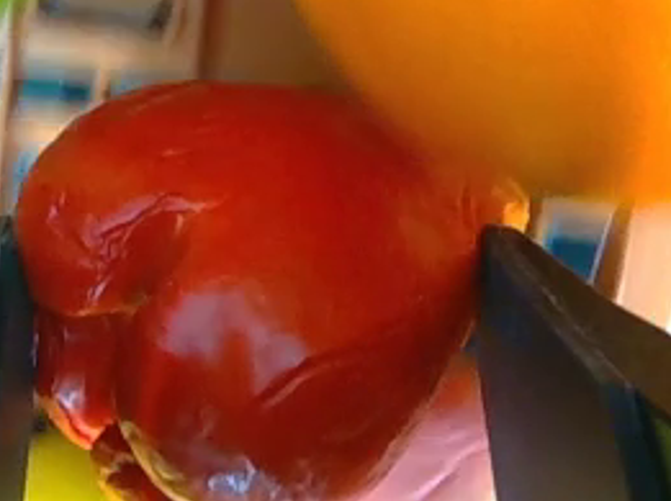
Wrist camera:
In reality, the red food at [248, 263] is 5.6 cm wide.
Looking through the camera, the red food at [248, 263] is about 11.5 cm away.
